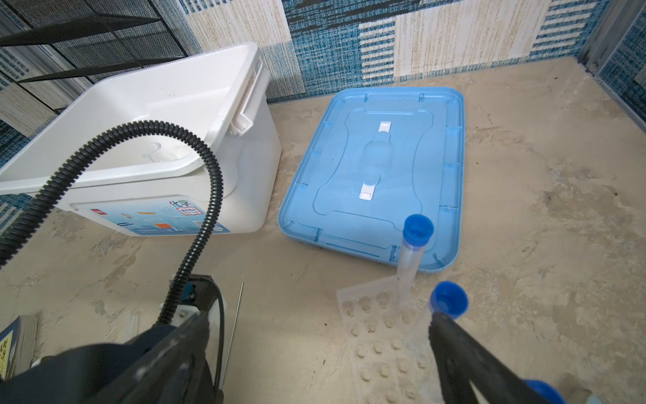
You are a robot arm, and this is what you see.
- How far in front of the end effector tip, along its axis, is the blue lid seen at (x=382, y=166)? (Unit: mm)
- 288 mm
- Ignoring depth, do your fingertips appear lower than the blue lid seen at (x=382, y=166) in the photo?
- yes
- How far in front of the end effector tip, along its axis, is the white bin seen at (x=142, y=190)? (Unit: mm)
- 175 mm
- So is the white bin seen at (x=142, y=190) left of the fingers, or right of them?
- left
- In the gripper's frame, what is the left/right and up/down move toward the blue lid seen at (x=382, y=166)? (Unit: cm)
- right by 10.5 cm; down by 3.3 cm
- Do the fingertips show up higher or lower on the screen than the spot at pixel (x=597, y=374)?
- higher
